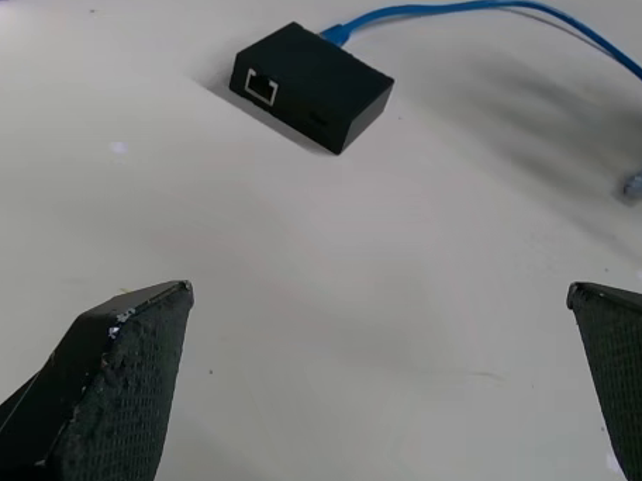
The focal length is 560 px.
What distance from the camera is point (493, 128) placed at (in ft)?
0.86

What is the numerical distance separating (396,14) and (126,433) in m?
0.28

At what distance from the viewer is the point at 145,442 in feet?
0.25

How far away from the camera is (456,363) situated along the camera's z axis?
16.0 centimetres

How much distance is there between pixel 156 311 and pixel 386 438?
0.261 ft

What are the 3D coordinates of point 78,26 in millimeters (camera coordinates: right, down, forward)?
(-97, -86, 225)

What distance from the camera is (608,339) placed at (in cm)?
8.7

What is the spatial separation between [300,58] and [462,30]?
13.5 centimetres

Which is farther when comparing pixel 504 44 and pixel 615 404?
pixel 504 44

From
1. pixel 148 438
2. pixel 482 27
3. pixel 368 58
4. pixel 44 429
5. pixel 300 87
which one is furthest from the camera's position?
pixel 482 27

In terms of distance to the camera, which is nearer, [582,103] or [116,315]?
[116,315]

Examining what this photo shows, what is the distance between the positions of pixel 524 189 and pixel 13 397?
21.9cm

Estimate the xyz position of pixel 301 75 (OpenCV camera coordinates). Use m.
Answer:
(-0.007, -0.065, 0.220)

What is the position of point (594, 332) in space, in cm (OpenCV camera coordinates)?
(4.6, 1.6, 9.1)

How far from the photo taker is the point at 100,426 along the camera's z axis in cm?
6.4

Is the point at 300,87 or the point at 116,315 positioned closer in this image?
the point at 116,315

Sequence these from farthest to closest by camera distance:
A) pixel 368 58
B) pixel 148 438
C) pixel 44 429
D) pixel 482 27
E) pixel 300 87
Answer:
pixel 482 27 > pixel 368 58 > pixel 300 87 > pixel 148 438 > pixel 44 429

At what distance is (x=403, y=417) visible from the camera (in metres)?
0.14

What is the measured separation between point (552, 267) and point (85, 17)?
0.21m

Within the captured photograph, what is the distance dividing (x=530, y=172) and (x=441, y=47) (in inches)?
3.68

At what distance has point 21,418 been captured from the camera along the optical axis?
0.197 feet

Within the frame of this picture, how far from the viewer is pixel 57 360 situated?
67 millimetres

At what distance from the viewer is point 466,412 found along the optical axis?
148mm
